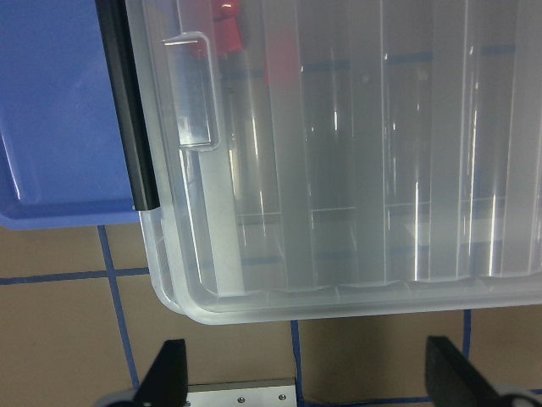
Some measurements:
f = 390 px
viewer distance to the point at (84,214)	0.469 metres
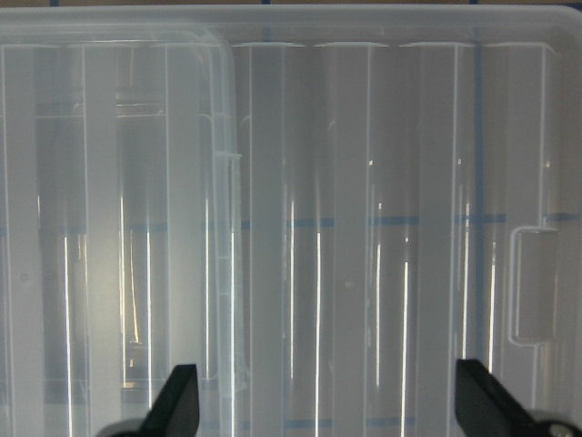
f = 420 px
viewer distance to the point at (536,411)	0.303 metres
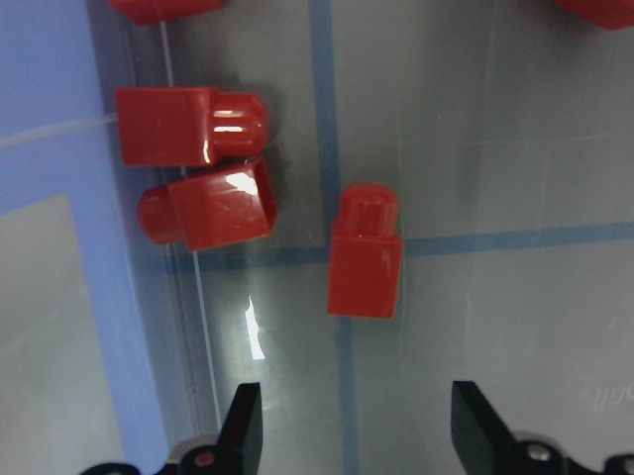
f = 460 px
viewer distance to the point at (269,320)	0.248 metres
